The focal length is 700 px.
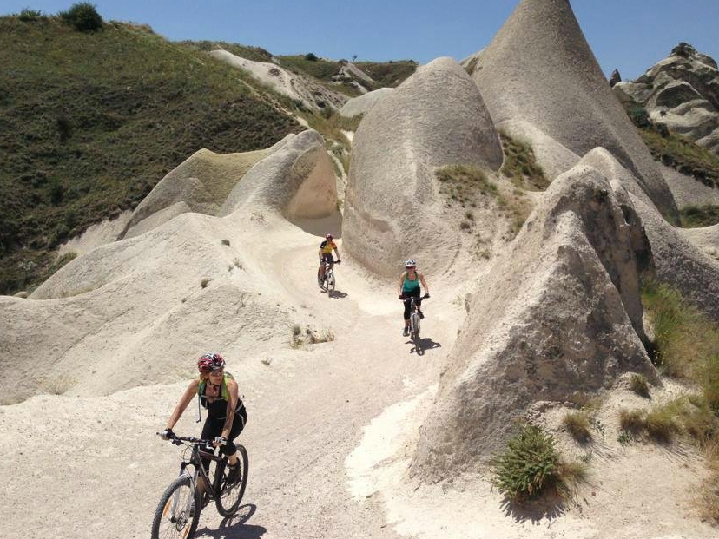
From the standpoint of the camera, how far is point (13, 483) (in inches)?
308

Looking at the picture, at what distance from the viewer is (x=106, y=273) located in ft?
66.6

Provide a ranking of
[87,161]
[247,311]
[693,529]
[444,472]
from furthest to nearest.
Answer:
[87,161], [247,311], [444,472], [693,529]

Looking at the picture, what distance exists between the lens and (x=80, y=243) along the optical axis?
1393 inches

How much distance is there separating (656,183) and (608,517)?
73.2 feet

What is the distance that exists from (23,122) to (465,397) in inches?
1732

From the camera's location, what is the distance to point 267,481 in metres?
7.69

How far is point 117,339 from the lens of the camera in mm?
16136

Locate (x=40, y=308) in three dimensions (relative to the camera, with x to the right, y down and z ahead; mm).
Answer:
(-7850, 965, 17350)

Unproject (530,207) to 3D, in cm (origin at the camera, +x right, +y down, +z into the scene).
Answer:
(467, -169, 1895)

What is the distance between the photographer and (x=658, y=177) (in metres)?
25.9

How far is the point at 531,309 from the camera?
698 cm

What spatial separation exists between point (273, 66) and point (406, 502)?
58959 mm

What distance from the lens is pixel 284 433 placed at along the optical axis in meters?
9.36

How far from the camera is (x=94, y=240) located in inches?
1385

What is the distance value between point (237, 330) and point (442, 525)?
8511mm

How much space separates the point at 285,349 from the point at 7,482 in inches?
232

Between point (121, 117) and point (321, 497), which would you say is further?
point (121, 117)

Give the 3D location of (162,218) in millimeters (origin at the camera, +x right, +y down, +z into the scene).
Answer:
(-8029, -2089, 28721)

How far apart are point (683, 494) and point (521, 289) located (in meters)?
2.56

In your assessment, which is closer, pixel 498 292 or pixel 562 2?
pixel 498 292

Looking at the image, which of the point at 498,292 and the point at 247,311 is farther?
the point at 247,311

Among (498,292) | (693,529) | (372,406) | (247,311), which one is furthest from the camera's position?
(247,311)
